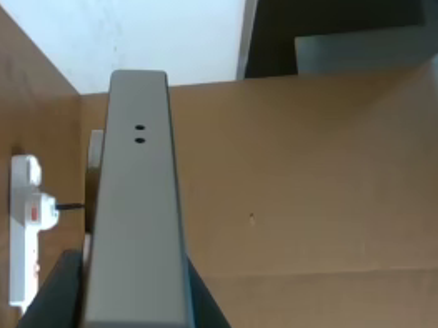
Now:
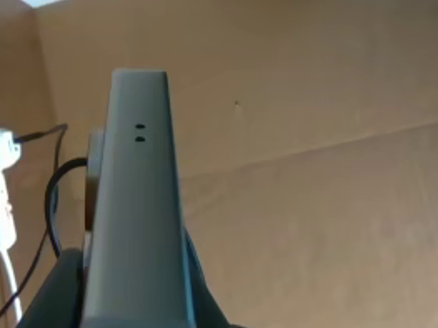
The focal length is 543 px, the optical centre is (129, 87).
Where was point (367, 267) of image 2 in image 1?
out of view
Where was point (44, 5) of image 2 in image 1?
[89, 94]
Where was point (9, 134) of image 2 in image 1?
[52, 199]
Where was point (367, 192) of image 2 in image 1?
[365, 325]
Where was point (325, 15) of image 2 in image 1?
[344, 149]
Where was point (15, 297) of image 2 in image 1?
out of view
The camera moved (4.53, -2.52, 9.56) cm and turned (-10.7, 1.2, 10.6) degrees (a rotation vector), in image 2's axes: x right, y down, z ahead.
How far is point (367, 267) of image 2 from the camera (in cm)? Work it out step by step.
Same point in image 1: out of view, so can't triangulate
Depth: about 96.4 cm
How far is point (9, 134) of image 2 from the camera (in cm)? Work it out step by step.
Same point in image 1: (52, 199)
Lens distortion: small
Corrected for the turn = (52, 199) rotated by (10.7, -1.2, -10.6) degrees = (55, 110)
Disparity in x = 55 - 9 = 46 px
Pixels from centre = 55 - 129 = -74 px
Depth = (focal length * move right - pixels from centre * move ahead) / disparity = (543 * 4.53 - (-74) * 9.56) / 46 = (2459.79 - (-707.44)) / 46 = 3167.23 / 46 = 68.9 cm
